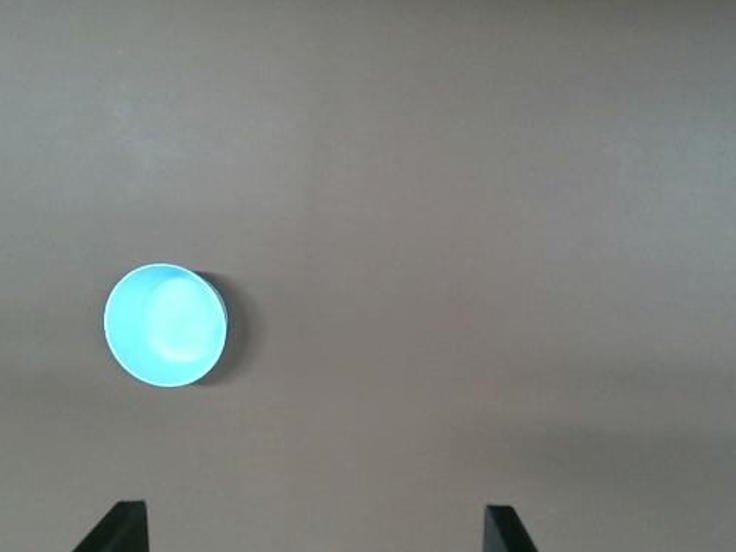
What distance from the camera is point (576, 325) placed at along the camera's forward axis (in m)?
0.560

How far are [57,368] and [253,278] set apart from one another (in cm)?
23.5

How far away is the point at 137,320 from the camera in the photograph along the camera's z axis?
56.7 centimetres

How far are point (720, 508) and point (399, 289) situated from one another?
1.276 feet

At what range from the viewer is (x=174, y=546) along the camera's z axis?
60.6 cm

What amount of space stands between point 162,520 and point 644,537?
505 mm

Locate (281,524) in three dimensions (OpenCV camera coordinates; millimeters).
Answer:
(-92, 265, 596)

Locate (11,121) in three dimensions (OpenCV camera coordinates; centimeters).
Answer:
(-35.9, -15.5, 57.7)

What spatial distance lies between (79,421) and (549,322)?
0.499 m

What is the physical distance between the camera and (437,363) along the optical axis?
0.571 metres

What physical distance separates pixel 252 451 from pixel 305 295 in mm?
175

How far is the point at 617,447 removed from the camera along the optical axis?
56.6 centimetres

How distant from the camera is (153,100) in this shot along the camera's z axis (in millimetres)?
567

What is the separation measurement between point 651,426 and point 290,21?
52.5 cm

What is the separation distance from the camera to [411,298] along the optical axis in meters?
0.568

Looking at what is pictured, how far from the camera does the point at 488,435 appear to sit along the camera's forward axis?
0.574 m

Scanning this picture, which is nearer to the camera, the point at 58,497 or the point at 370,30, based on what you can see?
the point at 370,30

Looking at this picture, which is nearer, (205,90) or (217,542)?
(205,90)

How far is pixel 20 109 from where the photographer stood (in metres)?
0.575

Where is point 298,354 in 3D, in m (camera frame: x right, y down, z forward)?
(-0.071, 0.080, 0.579)

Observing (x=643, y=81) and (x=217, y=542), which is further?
(x=217, y=542)
